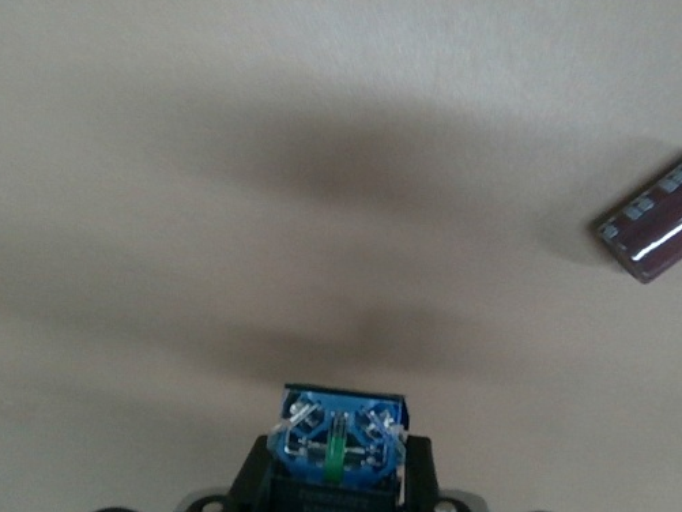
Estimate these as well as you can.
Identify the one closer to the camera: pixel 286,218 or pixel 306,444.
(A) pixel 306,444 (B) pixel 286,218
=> (A)
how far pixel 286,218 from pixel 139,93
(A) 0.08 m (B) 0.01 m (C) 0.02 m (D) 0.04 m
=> (A)
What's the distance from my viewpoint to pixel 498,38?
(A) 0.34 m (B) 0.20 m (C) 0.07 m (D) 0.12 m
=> (B)
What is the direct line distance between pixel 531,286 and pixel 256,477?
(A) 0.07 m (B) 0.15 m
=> (B)
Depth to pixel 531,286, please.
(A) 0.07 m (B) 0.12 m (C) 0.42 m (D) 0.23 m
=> (D)
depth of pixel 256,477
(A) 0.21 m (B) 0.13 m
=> (B)
